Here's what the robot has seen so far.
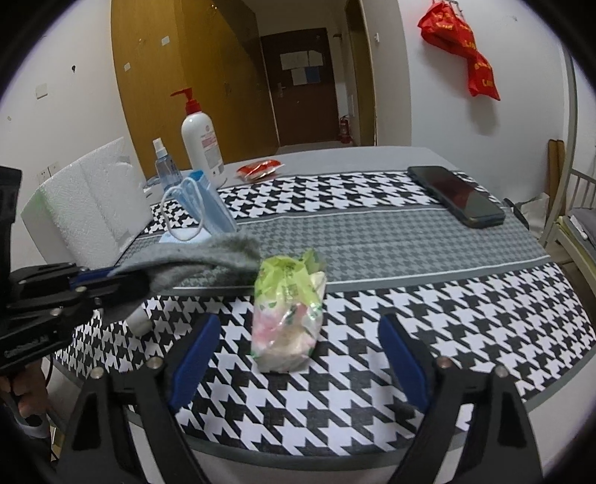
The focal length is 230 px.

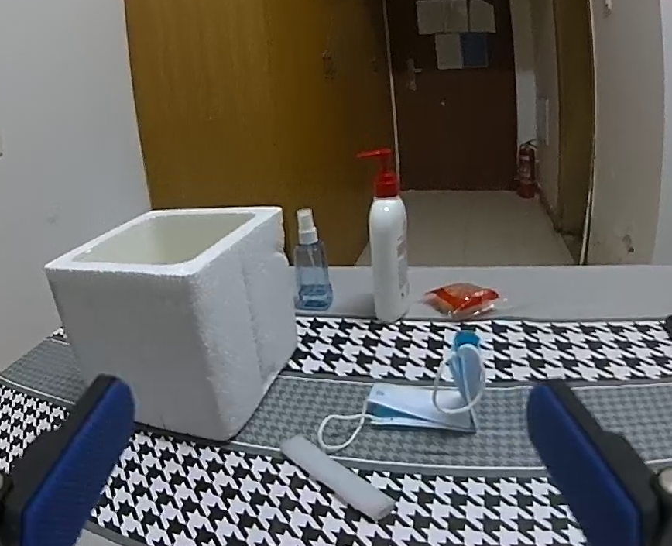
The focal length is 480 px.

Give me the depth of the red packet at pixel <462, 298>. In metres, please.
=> 0.552
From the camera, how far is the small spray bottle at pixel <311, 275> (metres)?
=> 0.605
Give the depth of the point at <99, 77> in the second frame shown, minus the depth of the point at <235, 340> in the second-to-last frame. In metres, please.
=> 1.295
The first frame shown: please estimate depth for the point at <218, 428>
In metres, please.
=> 0.100
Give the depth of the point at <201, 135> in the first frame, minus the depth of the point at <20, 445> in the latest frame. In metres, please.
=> -0.060
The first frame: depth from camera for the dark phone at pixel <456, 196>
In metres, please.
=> 0.235
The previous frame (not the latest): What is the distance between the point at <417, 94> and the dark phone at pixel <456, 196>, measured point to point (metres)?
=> 1.097
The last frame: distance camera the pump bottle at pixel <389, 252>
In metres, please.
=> 0.531
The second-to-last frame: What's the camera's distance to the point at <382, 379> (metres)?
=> 0.112
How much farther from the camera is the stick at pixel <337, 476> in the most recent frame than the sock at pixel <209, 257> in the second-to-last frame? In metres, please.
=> 0.192
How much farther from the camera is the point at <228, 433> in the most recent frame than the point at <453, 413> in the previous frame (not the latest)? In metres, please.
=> 0.345
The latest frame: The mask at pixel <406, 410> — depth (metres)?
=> 0.394
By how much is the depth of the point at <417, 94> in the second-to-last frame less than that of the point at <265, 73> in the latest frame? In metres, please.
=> 0.614
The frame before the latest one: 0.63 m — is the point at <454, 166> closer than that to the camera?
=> Yes.
